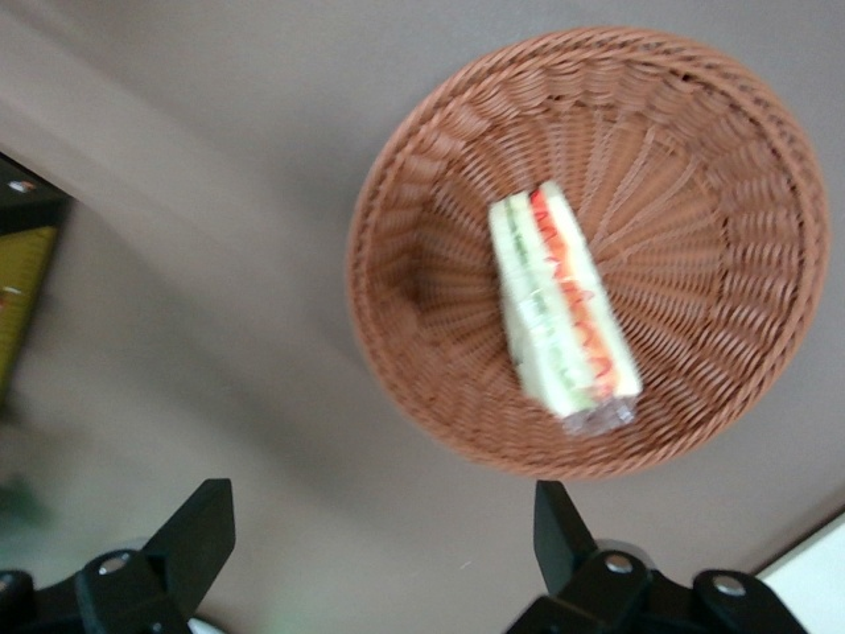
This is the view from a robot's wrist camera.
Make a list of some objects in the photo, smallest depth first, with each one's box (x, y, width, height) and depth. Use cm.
1. wrapped sandwich: [489, 182, 153, 251], 27.2 cm
2. brown wicker basket: [349, 28, 479, 451], 33.8 cm
3. black and yellow box: [0, 155, 73, 249], 36.3 cm

